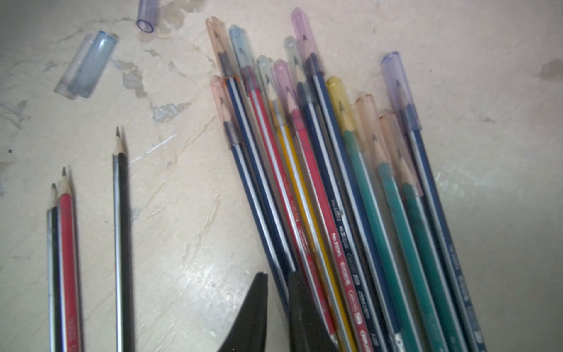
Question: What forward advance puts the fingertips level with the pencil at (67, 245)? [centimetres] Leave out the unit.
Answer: 3.0

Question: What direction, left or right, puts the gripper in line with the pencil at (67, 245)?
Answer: left

